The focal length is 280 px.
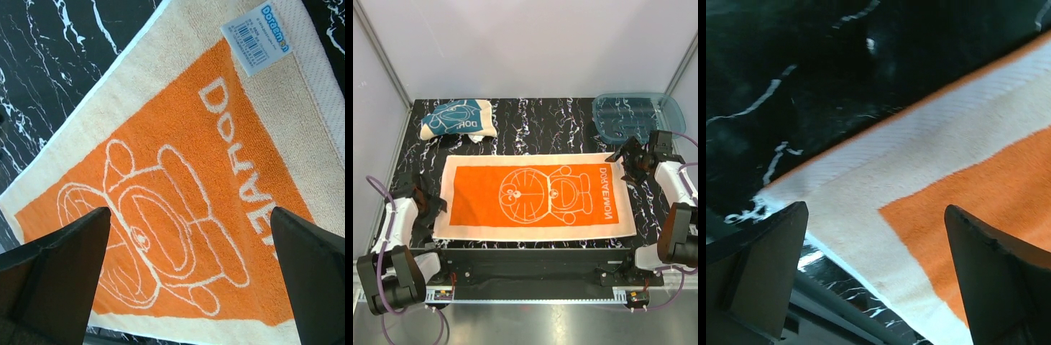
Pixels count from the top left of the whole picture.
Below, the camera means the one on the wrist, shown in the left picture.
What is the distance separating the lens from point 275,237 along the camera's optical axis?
140 mm

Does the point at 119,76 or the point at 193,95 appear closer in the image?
the point at 193,95

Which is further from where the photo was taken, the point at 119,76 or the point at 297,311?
the point at 119,76

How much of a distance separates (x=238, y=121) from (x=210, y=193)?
3.06 inches

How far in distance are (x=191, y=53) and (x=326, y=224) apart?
169 mm

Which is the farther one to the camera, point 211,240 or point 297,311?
point 211,240

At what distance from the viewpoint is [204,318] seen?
355 millimetres

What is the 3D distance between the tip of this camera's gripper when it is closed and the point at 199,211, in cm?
13.5

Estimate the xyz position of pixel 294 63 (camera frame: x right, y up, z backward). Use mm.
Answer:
(79, 71, -177)

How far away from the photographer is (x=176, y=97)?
0.801ft

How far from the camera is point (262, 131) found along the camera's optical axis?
0.680ft

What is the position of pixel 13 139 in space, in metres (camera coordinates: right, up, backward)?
(-0.263, 0.054, -0.484)

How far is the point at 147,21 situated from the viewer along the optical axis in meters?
0.236

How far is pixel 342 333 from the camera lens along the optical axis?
0.248 feet

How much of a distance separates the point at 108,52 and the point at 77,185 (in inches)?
8.04

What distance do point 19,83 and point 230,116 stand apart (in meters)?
0.320

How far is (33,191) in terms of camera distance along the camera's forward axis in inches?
20.32

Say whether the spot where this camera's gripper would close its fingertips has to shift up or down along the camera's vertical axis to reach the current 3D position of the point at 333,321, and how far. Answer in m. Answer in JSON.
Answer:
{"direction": "down", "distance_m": 0.024}

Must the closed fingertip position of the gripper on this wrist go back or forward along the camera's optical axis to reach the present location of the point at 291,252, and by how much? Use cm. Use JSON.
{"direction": "back", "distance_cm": 3.4}

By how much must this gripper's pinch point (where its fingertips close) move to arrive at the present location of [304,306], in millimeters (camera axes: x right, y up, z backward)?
(41, -30, 47)

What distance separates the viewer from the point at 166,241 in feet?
1.104

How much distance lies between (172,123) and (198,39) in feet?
0.248

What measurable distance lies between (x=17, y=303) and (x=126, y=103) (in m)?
0.235

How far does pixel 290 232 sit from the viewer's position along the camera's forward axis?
4.54 inches

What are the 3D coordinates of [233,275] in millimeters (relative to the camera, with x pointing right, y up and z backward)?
(64, -108, -290)

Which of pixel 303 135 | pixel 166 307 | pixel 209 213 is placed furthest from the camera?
pixel 166 307

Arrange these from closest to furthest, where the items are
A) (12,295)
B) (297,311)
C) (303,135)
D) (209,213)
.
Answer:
(12,295), (297,311), (303,135), (209,213)
